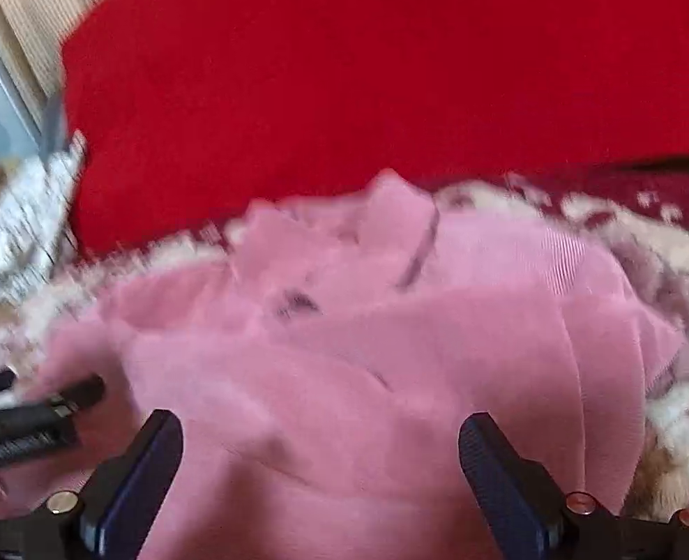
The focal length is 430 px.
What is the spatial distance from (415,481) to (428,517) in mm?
15

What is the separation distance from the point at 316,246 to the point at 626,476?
23.6 cm

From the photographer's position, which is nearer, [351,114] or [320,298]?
[320,298]

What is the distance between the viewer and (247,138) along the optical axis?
0.50 metres

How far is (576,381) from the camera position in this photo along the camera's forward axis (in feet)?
0.41

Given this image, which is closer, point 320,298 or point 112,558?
point 112,558

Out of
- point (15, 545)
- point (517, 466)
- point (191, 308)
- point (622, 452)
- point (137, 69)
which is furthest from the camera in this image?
point (137, 69)

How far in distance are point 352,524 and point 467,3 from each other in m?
0.45

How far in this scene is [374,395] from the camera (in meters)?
0.16

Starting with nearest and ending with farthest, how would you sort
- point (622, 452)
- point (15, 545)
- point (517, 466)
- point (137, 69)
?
point (15, 545) < point (517, 466) < point (622, 452) < point (137, 69)

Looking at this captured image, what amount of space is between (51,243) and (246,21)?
0.52m

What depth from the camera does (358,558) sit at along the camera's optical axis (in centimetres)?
10.9

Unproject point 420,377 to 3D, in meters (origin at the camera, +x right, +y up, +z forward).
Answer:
(0.029, -0.036, 0.156)

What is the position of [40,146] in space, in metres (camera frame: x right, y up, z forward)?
(-0.964, 0.442, 1.072)

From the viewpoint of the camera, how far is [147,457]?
8.4 centimetres

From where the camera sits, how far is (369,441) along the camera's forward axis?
0.479ft

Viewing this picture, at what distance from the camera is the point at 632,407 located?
0.12 m

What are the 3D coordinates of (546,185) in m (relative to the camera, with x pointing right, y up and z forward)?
(0.159, 0.074, 0.305)

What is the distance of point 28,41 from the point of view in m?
0.88

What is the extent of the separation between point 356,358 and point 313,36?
42.2 centimetres

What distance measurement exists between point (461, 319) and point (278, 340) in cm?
8.1

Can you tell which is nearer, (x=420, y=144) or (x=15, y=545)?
(x=15, y=545)

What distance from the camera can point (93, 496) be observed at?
0.221ft
